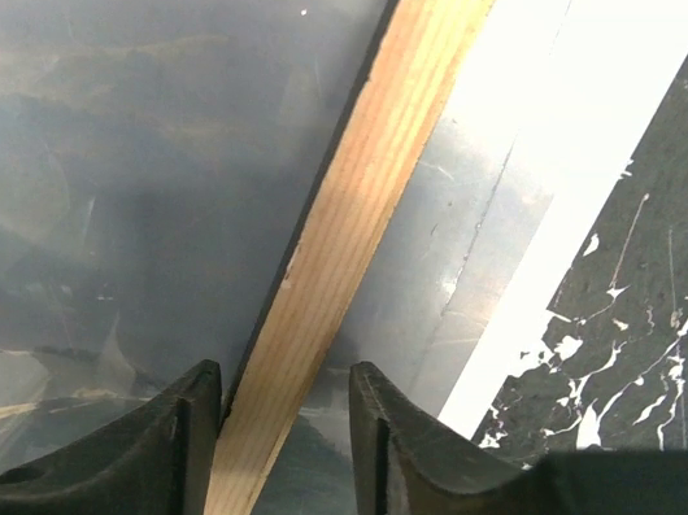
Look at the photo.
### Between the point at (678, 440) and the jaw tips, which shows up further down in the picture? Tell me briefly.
The point at (678, 440) is further down in the picture.

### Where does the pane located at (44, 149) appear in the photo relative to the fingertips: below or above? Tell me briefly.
The pane located at (44, 149) appears above the fingertips in the photo.

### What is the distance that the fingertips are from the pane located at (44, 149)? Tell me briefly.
I estimate 3.2 inches.

